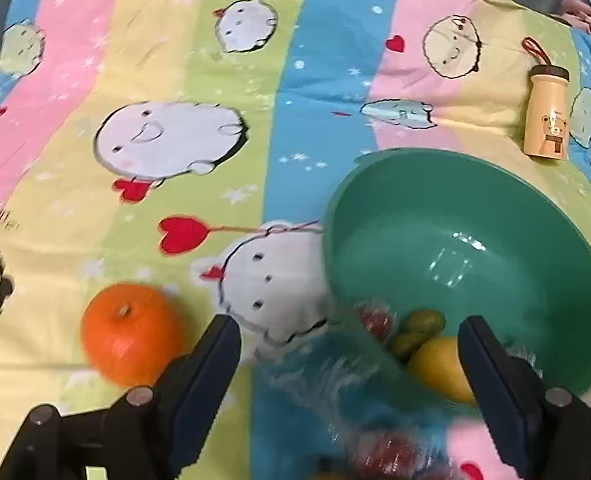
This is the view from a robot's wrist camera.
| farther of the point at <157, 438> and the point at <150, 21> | point at <150, 21> |
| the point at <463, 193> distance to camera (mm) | 281 |
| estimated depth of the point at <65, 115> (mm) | 365 |
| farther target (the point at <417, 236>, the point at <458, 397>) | point at <417, 236> |
